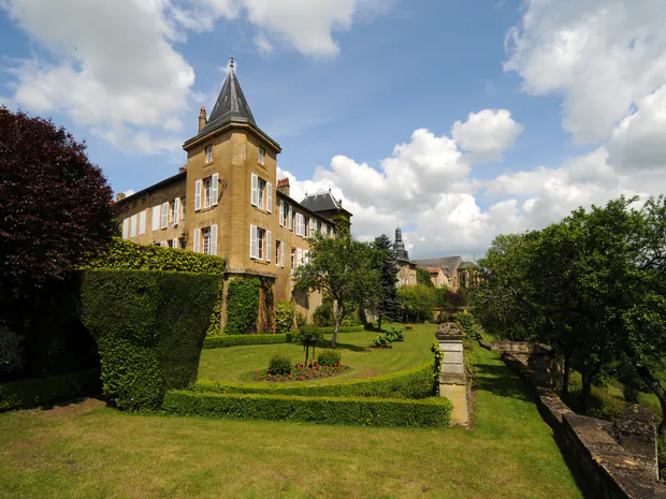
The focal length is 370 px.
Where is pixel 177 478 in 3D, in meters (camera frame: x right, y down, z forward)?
(-2.25, 3.31, 5.31)

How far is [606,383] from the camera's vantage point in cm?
1835

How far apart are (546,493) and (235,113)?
22.6 metres

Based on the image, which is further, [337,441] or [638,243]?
[638,243]

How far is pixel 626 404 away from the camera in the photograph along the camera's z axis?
697 inches

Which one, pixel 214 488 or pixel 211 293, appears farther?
pixel 211 293

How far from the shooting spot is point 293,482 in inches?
208

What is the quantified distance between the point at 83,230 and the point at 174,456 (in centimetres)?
598

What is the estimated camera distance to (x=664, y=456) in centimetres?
1014

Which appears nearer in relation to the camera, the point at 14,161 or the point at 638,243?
the point at 14,161

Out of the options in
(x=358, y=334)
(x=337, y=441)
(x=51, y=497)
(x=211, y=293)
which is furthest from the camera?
(x=358, y=334)

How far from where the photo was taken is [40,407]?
27.7 feet

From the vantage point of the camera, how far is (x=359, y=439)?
7.08 meters

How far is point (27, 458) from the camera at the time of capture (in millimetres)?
5758

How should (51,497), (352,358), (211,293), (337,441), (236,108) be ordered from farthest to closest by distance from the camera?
1. (236,108)
2. (352,358)
3. (211,293)
4. (337,441)
5. (51,497)

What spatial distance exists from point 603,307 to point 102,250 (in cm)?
1390

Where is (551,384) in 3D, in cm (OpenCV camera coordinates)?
(761, 473, 1337)

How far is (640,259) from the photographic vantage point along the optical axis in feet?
34.9

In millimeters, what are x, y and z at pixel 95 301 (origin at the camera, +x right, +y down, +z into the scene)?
(-5322, 1155, 8129)

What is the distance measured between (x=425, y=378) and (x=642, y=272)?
6.39 meters

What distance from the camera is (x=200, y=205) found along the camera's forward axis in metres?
22.6

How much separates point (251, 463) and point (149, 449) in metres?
1.90

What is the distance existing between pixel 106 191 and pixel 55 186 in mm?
1753
